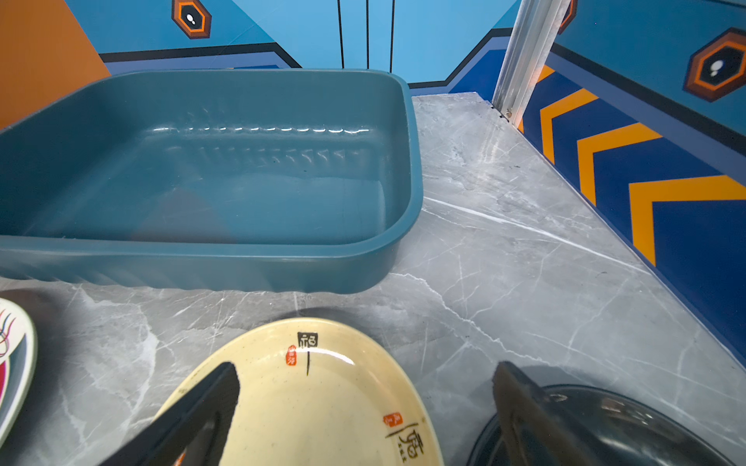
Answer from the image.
Query: Laying a cloth over one half of the frame, left or right, which half leaves the part of the black plate at x=605, y=423 covered? Format: JSON
Result: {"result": "right"}
Query: In a per-half count of items, which half's total, left or right, does the black plate at x=605, y=423 add to? Format: JSON
Result: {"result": "right"}
